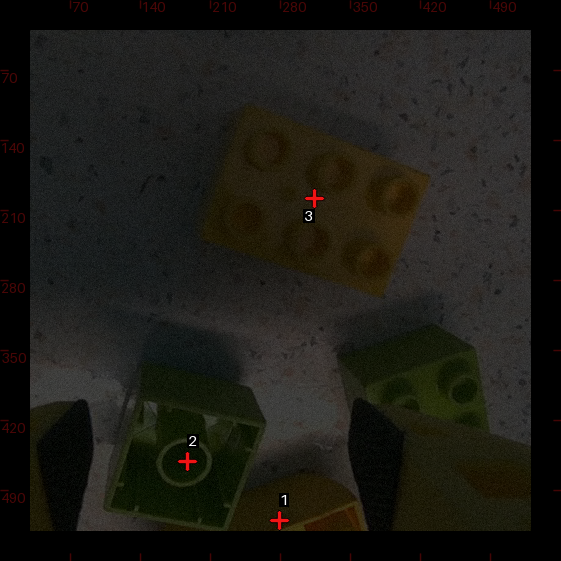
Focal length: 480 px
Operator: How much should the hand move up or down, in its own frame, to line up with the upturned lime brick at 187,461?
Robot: 30 millimeters down
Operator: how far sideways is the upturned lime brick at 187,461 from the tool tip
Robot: 9 millimeters to the left
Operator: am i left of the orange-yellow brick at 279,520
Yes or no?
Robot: yes
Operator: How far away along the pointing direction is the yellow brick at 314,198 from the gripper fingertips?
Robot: 36 millimeters
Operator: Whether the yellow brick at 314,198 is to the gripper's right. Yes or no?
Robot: yes
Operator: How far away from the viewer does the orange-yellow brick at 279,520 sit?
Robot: 128 millimeters
